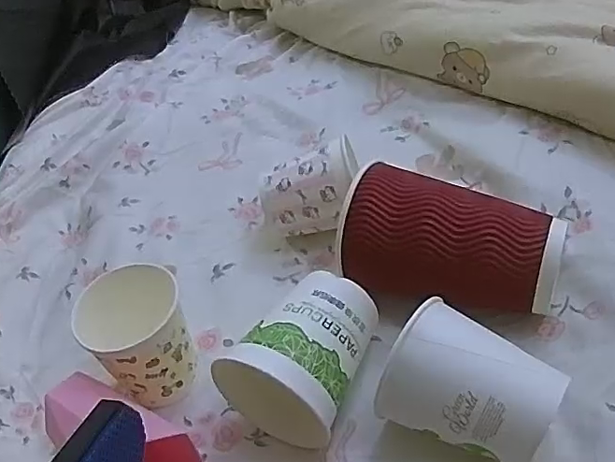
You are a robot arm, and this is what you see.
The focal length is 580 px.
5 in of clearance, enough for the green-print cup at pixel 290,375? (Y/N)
Y
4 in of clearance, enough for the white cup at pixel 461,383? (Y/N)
Y
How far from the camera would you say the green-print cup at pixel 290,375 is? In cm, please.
26.4 cm
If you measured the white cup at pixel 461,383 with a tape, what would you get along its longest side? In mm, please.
80 mm
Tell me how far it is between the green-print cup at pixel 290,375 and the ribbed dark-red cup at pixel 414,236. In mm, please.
110 mm
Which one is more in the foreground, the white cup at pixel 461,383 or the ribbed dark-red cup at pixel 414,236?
the white cup
